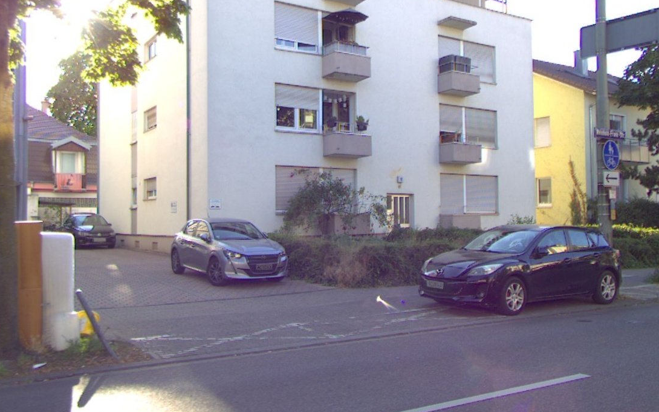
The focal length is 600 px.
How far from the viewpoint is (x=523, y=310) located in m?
10.2

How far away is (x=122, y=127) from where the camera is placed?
2721 centimetres

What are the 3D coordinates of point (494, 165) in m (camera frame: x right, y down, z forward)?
(7.39, -1.76, 27.36)

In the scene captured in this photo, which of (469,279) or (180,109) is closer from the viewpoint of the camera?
(469,279)

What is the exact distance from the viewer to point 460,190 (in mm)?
26252

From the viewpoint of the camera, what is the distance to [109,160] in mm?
29171

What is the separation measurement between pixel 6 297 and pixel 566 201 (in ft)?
98.1

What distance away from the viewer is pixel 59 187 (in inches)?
1431

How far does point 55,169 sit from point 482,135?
25.0m

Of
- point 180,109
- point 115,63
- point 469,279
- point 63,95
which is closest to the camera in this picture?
point 115,63

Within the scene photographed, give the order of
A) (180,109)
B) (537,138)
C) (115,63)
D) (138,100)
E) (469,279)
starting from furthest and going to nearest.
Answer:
(537,138), (138,100), (180,109), (469,279), (115,63)

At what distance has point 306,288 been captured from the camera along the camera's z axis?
497 inches

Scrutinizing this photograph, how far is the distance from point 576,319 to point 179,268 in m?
9.84

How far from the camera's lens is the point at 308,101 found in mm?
21773

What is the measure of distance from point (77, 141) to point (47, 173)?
2601 millimetres

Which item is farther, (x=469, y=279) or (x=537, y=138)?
(x=537, y=138)

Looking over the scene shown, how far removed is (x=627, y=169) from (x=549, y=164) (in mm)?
4653

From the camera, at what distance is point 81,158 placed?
121ft

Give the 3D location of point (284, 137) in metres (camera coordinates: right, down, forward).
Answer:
(-1.62, -2.35, 21.02)

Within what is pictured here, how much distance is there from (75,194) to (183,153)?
19.6 m

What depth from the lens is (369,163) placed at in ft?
76.1

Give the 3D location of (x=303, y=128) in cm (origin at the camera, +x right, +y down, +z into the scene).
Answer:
(-95, -272, 2162)

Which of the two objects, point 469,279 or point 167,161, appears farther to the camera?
point 167,161
